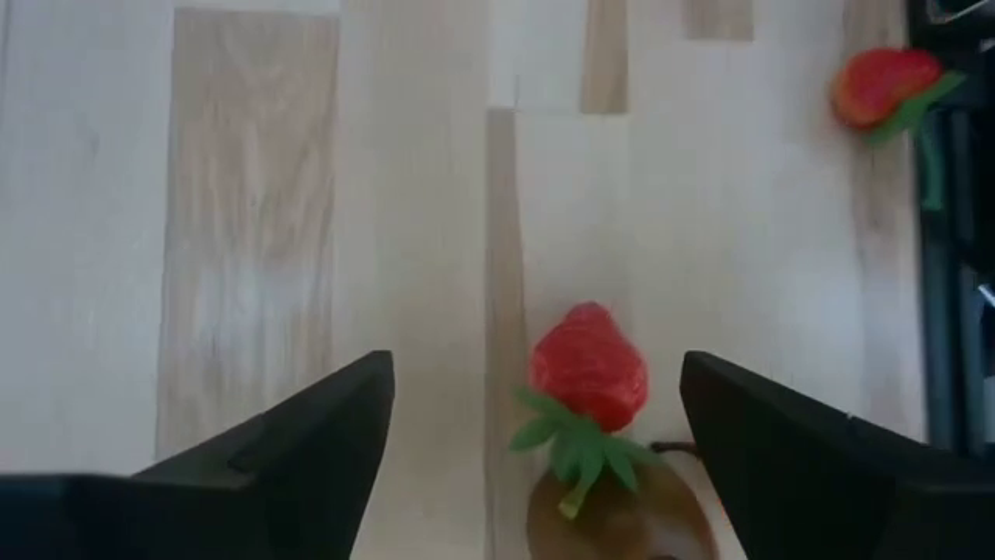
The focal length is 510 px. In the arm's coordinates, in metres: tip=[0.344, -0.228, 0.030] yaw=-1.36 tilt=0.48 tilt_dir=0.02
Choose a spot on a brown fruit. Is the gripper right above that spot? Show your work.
Brown fruit: at (621, 521)
Where the gripper would land: (533, 369)
Error right in the picture ≈ 0.019 m
Error up in the picture ≈ -0.036 m
Picture right, in the arm's axes = (cos(yaw), sin(yaw)) = (cos(-1.36), sin(-1.36)) = (0.209, -0.978)
Picture up, in the arm's axes = (-sin(yaw), cos(yaw)) = (0.978, 0.209)
Move = error right × picture right + error up × picture up = 0.019 × (0.209, -0.978) + (-0.036) × (0.978, 0.209) = (-0.031, -0.026) m
Goal = tip + move = (0.344, -0.228) + (-0.031, -0.026) = (0.313, -0.254) m
Distance to move = √((-0.031)² + (-0.026)²) = 0.040 m
Lined up (within 0.02 m)? 0.040 ≥ 0.02, so no
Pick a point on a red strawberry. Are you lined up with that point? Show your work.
Red strawberry: at (590, 369)
Where the gripper would land: (533, 369)
Error right in the picture ≈ 0.013 m
Error up in the picture ≈ 0.000 m
Picture right, in the arm's axes = (cos(yaw), sin(yaw)) = (cos(-1.36), sin(-1.36)) = (0.209, -0.978)
Picture up, in the arm's axes = (-sin(yaw), cos(yaw)) = (0.978, 0.209)
Move = error right × picture right + error up × picture up = 0.013 × (0.209, -0.978) + 0.000 × (0.978, 0.209) = (0.003, -0.013) m
Goal = tip + move = (0.344, -0.228) + (0.003, -0.013) = (0.347, -0.241) m
Distance to move = √(0.003² + (-0.013)²) = 0.013 m
Lined up (within 0.02 m)? 0.013 < 0.02, so yes
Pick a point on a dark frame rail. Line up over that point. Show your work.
Dark frame rail: at (952, 234)
Where the gripper would land: (533, 369)
Error right in the picture ≈ 0.144 m
Error up in the picture ≈ 0.041 m
Picture right, in the arm's axes = (cos(yaw), sin(yaw)) = (cos(-1.36), sin(-1.36)) = (0.209, -0.978)
Picture up, in the arm's axes = (-sin(yaw), cos(yaw)) = (0.978, 0.209)
Move = error right × picture right + error up × picture up = 0.144 × (0.209, -0.978) + 0.041 × (0.978, 0.209) = (0.070, -0.132) m
Goal = tip + move = (0.344, -0.228) + (0.070, -0.132) = (0.414, -0.360) m
Distance to move = √(0.070² + (-0.132)²) = 0.149 m
Lined up already (within 0.02 m)? 0.149 ≥ 0.02, so no
